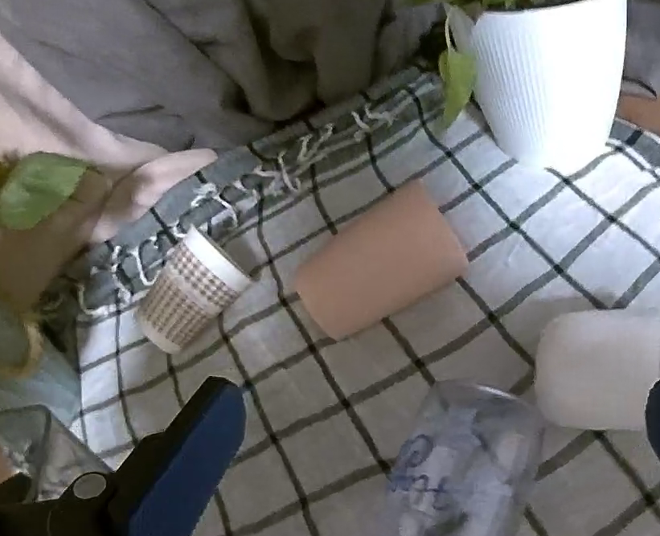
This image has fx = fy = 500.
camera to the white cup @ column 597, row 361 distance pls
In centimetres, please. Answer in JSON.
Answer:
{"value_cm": 21.1}
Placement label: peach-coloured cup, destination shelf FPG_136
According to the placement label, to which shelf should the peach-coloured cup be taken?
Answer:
Shelf FPG_136
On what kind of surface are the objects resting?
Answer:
The objects are resting on a white cloth with dark crossing lines and a fringed edge.
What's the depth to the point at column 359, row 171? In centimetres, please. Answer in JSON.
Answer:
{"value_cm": 46.1}
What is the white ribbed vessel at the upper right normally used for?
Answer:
It is normally used for holding a growing plant.
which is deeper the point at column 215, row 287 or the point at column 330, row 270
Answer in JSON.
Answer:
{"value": "point at column 215, row 287"}
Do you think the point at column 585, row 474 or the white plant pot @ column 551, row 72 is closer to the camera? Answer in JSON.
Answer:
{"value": "point at column 585, row 474"}
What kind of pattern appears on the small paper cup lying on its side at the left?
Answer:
The cup bears a repeating pattern of small brown shapes on a pale background.
